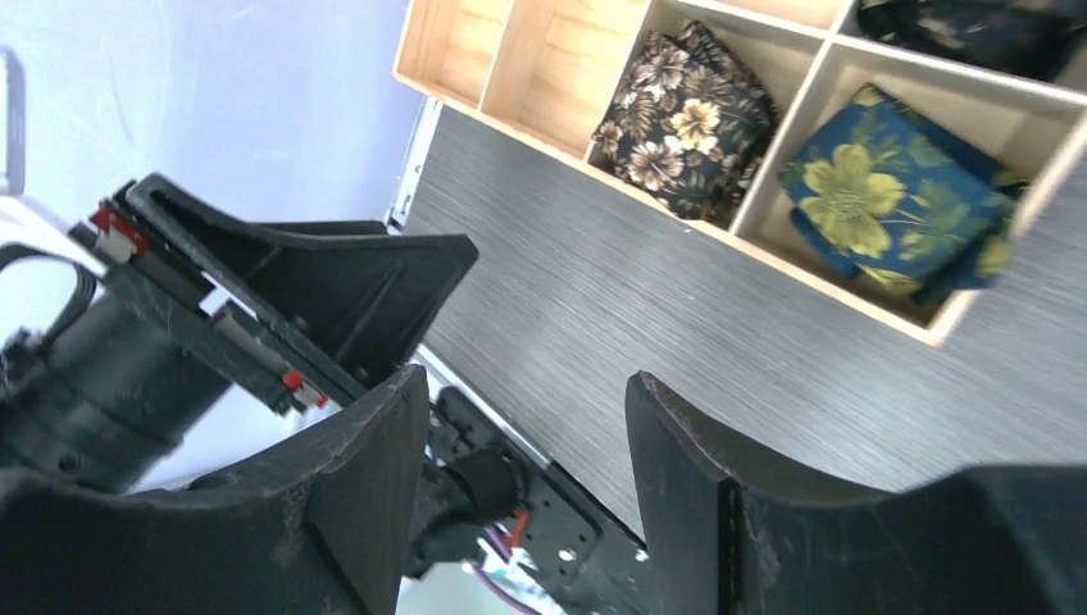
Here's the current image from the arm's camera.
The fabric near (904, 197) has a width of 10 cm.
Relative to the camera, the fabric near (904, 197) sits at a depth of 24 cm.
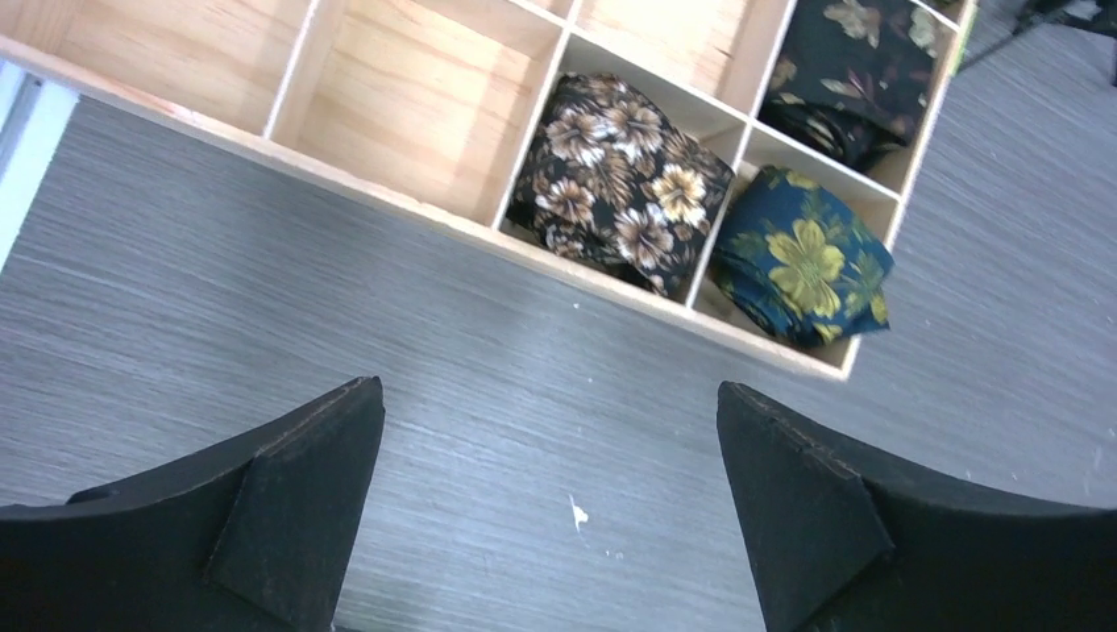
Relative to the camera, the fabric near (622, 184) sits at a depth of 26 cm.
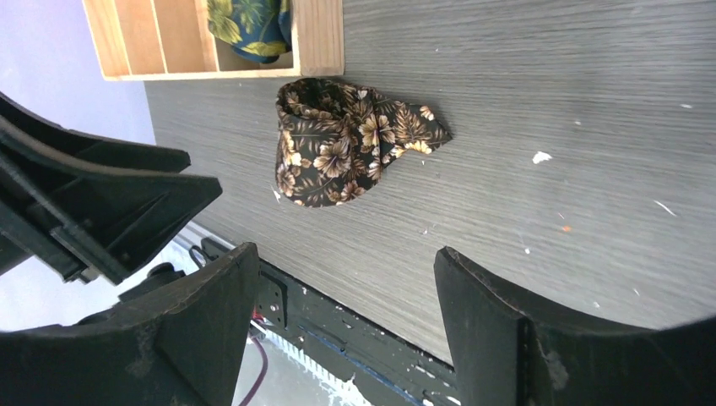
Relative to the camera, the fabric near (349, 130) sits at a depth of 26 cm.
